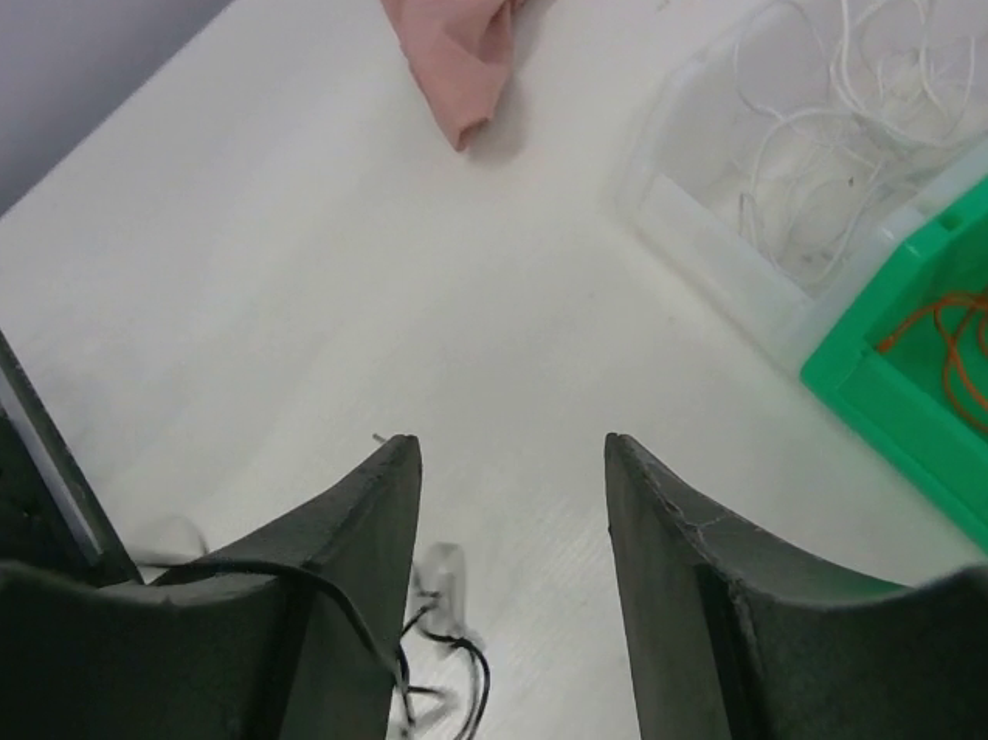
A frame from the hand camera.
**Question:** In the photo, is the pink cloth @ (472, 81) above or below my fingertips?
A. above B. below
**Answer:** A.

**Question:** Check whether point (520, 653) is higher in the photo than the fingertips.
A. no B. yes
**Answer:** A.

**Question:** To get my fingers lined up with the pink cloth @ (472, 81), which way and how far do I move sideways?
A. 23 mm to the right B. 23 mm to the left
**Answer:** B.

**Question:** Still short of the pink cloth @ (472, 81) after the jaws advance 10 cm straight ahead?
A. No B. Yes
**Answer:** B.

